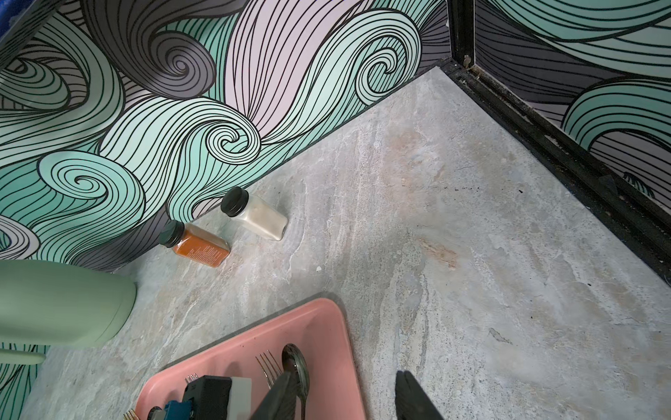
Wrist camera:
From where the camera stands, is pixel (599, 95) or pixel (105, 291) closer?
pixel (599, 95)
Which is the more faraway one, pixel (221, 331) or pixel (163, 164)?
pixel (163, 164)
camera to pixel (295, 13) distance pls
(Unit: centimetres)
37.7 cm
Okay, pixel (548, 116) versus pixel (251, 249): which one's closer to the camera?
pixel (548, 116)
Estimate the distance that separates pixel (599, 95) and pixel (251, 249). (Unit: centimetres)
51.5 cm
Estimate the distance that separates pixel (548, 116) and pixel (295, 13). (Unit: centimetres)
40.0 cm
